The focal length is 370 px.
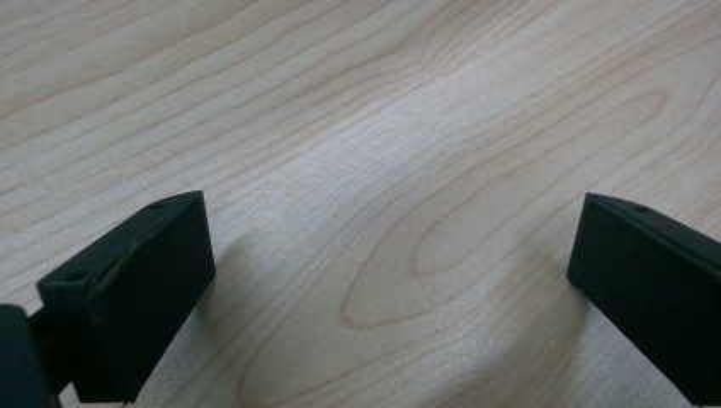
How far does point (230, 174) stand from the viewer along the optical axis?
12.7 cm

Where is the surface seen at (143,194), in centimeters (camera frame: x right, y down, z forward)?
(-7.3, -0.3, 12.3)

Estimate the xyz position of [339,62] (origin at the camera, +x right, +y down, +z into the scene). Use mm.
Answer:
(-9, -58, 149)

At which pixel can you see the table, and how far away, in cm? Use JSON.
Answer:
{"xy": [357, 109], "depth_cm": 13.9}

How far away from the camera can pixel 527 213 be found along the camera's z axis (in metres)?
0.12

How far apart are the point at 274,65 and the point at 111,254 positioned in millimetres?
108

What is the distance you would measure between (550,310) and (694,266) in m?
0.05

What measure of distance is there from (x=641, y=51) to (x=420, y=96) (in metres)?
0.10

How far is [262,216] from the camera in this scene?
120 mm

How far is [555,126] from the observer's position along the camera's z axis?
0.14 meters

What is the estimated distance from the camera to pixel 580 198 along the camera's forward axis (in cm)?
12.5

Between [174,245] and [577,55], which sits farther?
[577,55]

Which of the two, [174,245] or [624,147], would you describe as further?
[624,147]

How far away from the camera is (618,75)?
14.9 centimetres

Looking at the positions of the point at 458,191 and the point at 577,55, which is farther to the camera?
the point at 577,55

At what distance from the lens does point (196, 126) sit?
0.14 m

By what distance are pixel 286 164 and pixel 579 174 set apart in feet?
0.34

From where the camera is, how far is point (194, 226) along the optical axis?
82 millimetres
